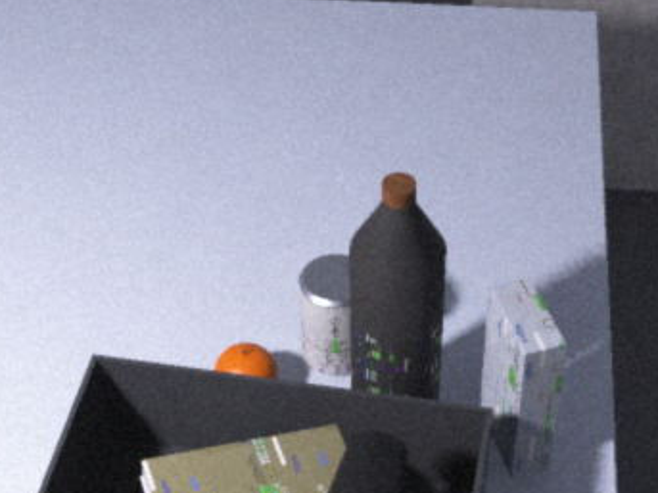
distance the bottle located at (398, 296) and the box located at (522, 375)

0.14 metres.

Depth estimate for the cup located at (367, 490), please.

1.35 metres.

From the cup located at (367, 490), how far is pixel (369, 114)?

0.70 metres.

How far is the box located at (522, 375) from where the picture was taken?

1.44 metres.

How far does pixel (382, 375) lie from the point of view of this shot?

1.50 metres.

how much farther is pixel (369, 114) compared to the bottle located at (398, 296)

0.52 metres.

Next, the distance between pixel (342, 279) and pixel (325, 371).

0.11 metres.

